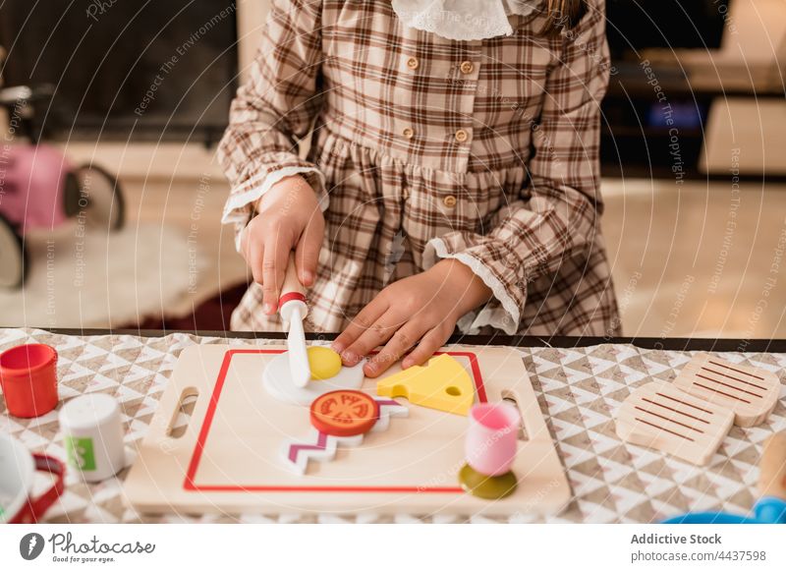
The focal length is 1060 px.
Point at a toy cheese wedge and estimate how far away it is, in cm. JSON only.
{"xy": [432, 385], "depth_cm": 73.5}
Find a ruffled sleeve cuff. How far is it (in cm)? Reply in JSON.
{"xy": [262, 186], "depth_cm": 86.8}
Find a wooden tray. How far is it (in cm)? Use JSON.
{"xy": [345, 483], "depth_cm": 66.4}
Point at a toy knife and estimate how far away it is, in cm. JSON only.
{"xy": [295, 324], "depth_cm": 74.5}
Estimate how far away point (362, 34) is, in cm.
86.2
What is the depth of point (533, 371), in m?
0.781
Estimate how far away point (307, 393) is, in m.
0.724
